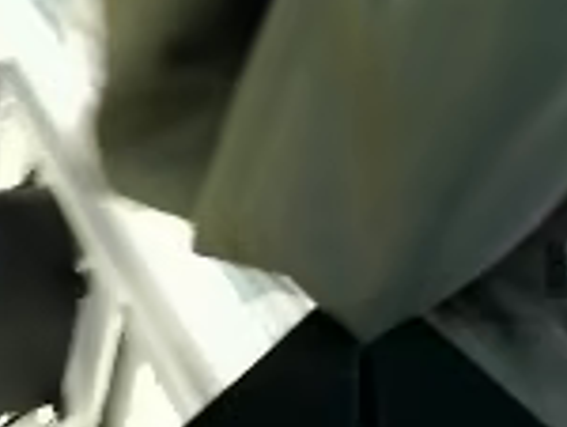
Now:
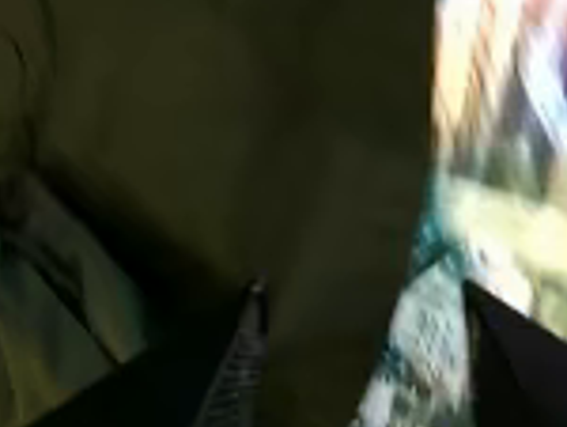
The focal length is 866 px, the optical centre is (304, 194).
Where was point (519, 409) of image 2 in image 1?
on the gripper
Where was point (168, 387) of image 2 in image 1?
on the gripper
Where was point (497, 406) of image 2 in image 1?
on the gripper
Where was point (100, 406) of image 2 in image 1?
on the gripper
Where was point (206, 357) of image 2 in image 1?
on the gripper
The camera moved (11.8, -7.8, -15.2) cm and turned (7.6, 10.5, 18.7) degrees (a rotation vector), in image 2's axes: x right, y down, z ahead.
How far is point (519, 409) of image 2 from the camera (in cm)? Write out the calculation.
Same point in image 1: it moves with the camera, so can't triangulate
Estimated depth ≈ 14.0 cm
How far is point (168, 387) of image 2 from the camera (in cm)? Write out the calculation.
Same point in image 1: it moves with the camera, so can't triangulate
Estimated depth ≈ 12.4 cm
